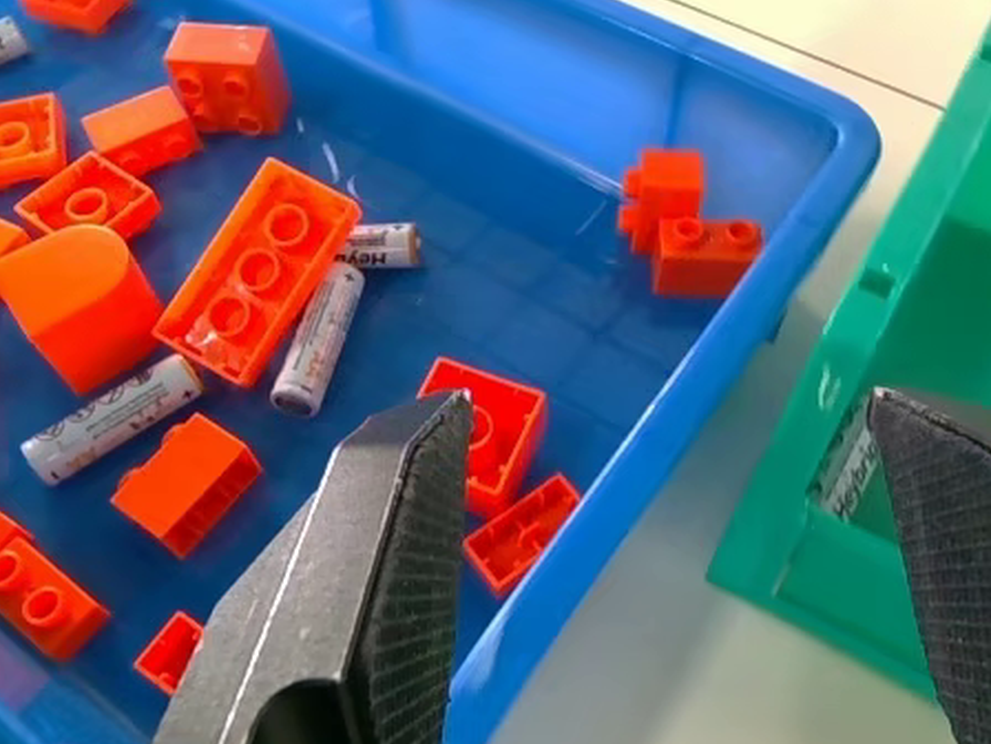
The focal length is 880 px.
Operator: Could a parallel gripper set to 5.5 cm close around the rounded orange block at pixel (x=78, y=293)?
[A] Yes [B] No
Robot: [A]
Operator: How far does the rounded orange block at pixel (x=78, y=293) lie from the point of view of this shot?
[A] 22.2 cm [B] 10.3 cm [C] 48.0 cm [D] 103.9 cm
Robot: [A]
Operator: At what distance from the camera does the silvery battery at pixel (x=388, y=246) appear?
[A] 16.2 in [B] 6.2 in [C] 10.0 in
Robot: [C]
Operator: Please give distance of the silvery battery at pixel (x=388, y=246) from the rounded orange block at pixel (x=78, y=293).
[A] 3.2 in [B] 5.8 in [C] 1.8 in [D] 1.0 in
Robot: [A]
